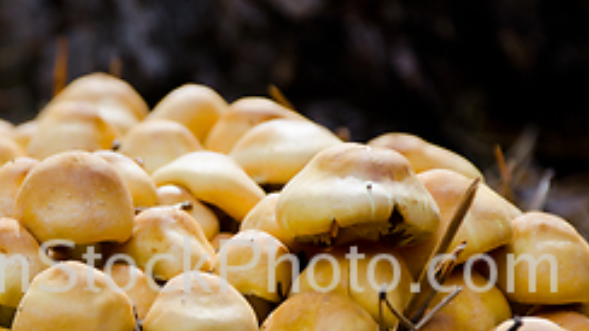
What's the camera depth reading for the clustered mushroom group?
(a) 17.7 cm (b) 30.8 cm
b

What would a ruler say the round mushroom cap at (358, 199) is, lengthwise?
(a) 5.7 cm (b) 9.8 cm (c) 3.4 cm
c

